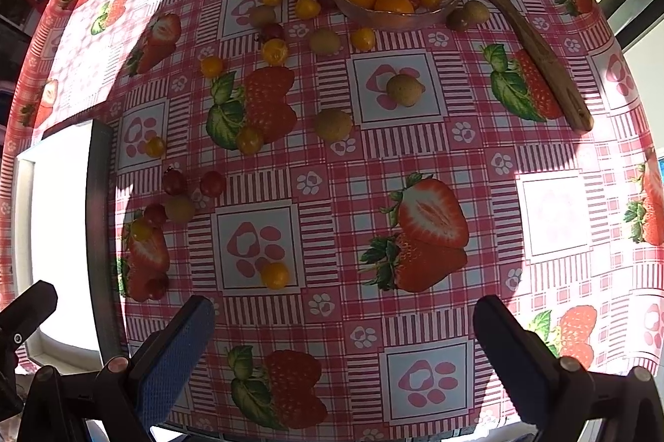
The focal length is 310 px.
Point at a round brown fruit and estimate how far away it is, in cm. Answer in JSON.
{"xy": [332, 123], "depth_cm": 21.9}
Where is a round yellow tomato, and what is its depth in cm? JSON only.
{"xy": [273, 272], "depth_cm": 22.1}
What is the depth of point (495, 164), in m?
0.225
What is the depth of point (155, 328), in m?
0.237
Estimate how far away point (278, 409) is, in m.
0.218
